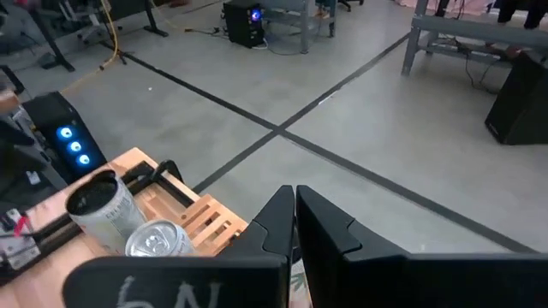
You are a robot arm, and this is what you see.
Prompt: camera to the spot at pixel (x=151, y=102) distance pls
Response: Looks like 107.8 in.

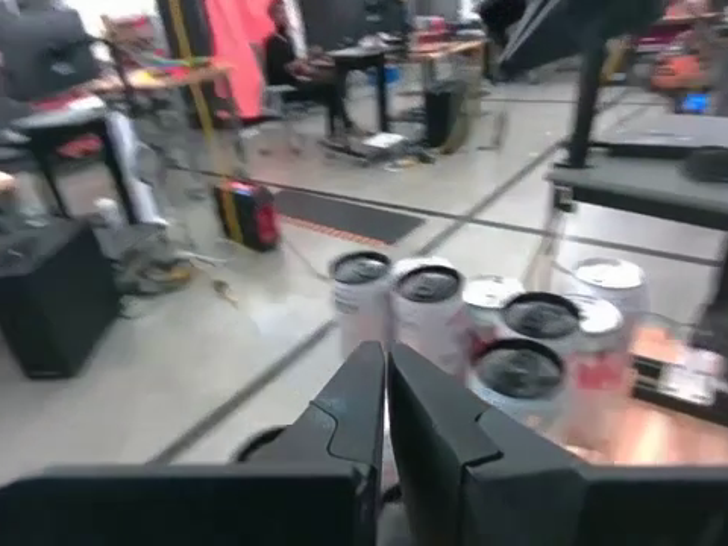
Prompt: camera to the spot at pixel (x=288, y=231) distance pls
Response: Looks like 131.4 in.

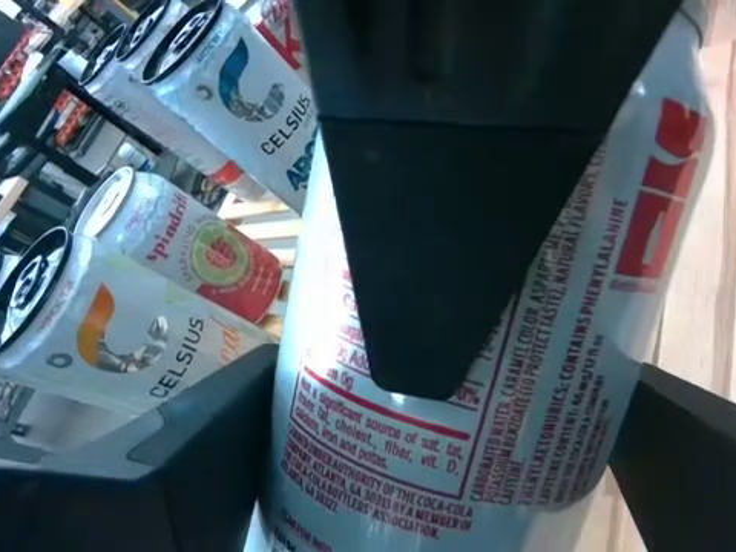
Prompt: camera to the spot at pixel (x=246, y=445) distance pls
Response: Looks like 3.3 in.

